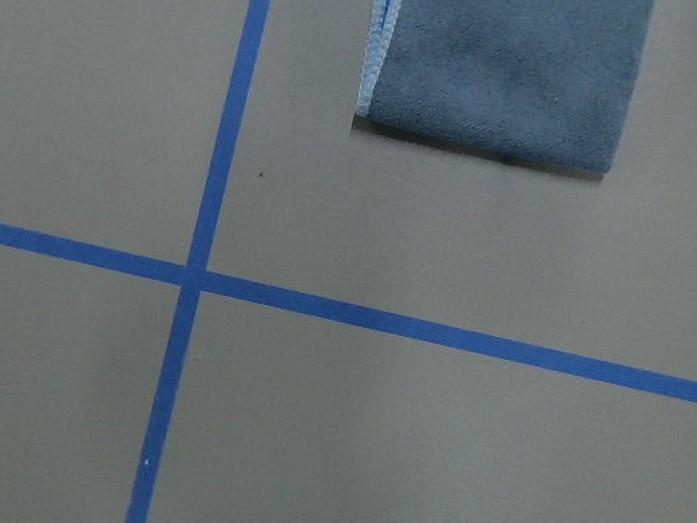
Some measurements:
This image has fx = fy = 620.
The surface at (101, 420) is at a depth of 31 cm.
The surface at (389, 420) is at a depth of 30 cm.
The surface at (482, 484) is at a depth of 30 cm.
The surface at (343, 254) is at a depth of 30 cm.
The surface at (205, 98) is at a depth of 31 cm.
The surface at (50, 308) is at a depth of 31 cm.
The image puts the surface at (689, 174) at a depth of 29 cm.
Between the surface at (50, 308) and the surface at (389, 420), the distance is 18 cm.
